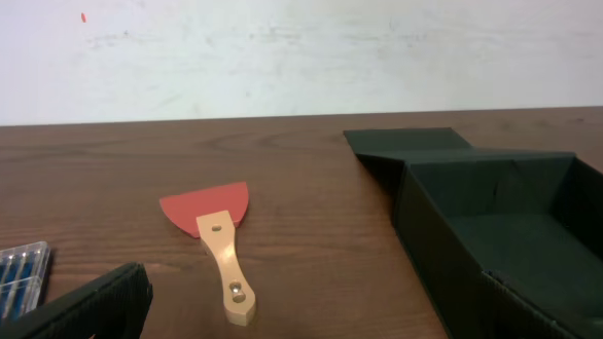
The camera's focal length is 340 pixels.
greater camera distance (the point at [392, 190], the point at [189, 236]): The point at [392, 190]
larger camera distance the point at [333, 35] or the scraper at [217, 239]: The point at [333, 35]
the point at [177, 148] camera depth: 506 millimeters
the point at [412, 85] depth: 607 millimeters
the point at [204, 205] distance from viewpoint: 373 millimeters
